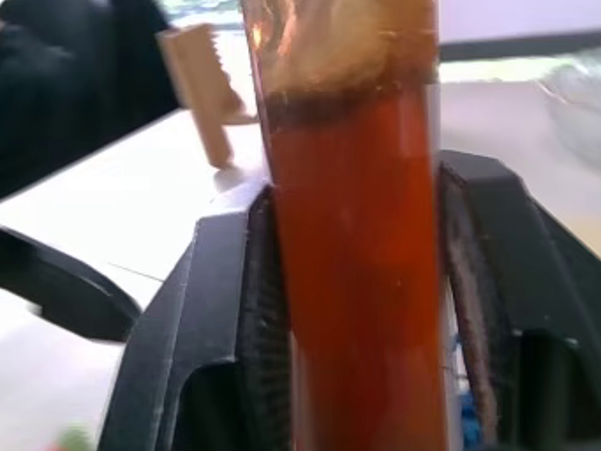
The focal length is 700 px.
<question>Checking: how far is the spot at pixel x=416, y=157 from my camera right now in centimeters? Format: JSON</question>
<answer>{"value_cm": 9}</answer>
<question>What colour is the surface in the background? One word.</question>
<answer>White</answer>
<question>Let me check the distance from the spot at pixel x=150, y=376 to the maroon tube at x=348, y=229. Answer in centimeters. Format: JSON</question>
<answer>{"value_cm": 3}</answer>
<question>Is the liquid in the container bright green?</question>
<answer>No, it is a reddish-orange colour.</answer>
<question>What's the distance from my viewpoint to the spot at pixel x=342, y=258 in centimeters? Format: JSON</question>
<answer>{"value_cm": 9}</answer>
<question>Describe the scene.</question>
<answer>Two black gripper fingers are on either side of an upright, clear container holding reddish-orange contents. Behind it is a blurry pale surface with a light wooden object on the left and something clear and rounded at the right edge. Dark shapes fill the upper left.</answer>
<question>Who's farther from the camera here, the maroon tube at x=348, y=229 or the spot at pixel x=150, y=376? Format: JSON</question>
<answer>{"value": "maroon tube at x=348, y=229"}</answer>
